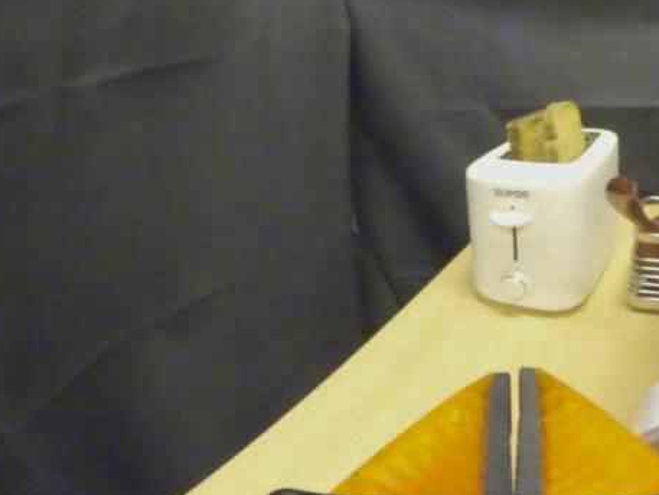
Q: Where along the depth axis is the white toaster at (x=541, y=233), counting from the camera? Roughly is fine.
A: 43 centimetres
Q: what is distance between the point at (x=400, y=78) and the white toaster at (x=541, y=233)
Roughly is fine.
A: 57 centimetres
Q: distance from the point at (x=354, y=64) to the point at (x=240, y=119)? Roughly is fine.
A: 31 centimetres
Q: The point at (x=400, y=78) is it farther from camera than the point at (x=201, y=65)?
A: Yes
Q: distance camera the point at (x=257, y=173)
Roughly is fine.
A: 78 centimetres
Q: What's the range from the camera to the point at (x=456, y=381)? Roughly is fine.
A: 41 centimetres
